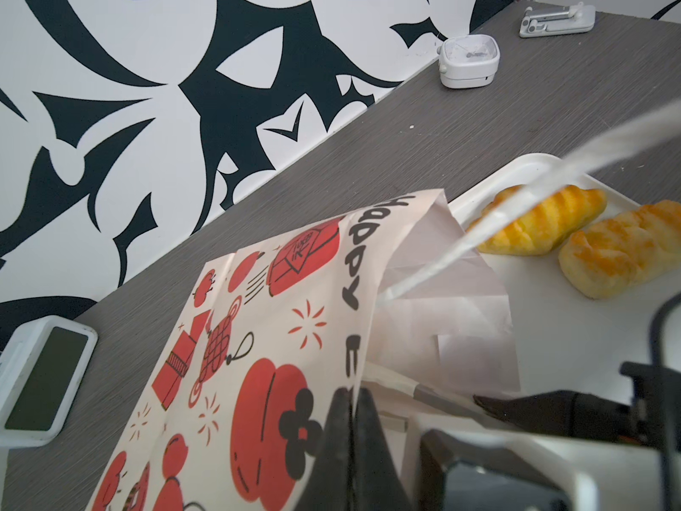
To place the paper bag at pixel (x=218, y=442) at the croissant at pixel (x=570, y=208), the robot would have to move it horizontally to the right in the image.
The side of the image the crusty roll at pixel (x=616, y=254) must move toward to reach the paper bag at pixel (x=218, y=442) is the left.
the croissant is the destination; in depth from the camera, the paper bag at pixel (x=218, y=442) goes farther
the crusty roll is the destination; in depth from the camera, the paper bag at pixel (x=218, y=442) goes farther
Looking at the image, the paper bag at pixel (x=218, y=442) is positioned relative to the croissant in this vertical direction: down.
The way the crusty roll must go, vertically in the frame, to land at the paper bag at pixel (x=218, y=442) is down.
